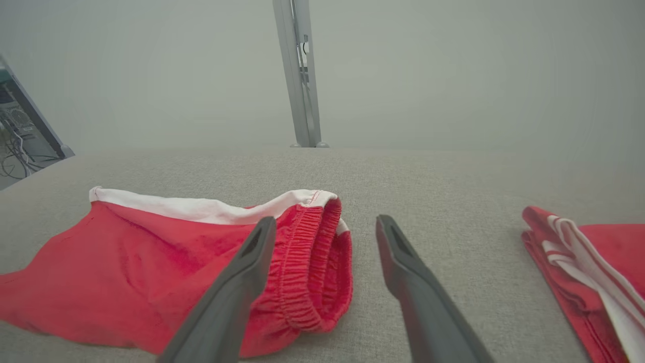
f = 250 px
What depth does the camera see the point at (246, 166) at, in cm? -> I'd estimate 37.6 cm.
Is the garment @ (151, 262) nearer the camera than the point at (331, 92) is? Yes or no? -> yes
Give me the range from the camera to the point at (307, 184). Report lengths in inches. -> Estimated at 12.5 in.
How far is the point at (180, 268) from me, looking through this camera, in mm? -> Estimated at 184 mm.
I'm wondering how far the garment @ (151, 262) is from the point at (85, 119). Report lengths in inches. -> I get 37.9 in.
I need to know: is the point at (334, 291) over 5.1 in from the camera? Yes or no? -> yes
